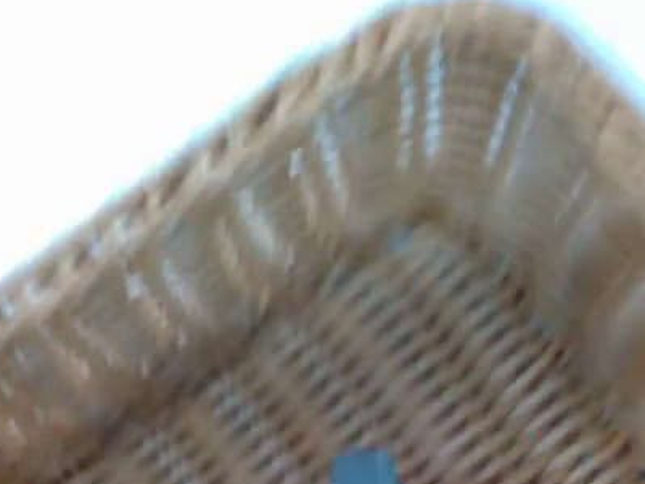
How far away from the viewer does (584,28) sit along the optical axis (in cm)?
30.4

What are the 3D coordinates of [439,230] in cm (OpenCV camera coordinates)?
(3.4, -0.3, 28.3)

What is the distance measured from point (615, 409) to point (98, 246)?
143 millimetres

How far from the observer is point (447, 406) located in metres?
0.272

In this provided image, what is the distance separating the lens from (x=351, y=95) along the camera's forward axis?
240 millimetres

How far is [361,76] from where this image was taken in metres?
0.238

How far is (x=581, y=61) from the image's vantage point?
237mm

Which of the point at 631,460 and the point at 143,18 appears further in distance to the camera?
the point at 143,18

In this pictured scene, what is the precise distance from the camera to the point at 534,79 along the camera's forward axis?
0.239 metres

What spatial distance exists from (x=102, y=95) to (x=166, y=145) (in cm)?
2.7

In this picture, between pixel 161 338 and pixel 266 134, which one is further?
pixel 161 338

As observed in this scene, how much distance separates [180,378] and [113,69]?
0.103m

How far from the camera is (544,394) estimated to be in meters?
0.272

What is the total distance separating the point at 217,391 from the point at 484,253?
8.5cm

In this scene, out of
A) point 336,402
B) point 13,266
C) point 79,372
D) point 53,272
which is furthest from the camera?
point 13,266

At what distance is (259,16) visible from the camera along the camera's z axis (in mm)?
312

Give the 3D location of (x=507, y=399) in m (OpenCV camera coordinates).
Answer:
(0.051, 0.043, 0.272)

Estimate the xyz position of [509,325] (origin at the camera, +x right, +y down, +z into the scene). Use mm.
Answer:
(52, 23, 277)

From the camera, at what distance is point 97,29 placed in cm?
31.5

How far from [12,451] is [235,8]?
15.1 cm

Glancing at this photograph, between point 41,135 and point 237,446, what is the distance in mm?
117

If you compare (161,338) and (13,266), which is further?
(13,266)

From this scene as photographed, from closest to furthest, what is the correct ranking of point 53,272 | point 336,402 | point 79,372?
point 53,272 → point 79,372 → point 336,402
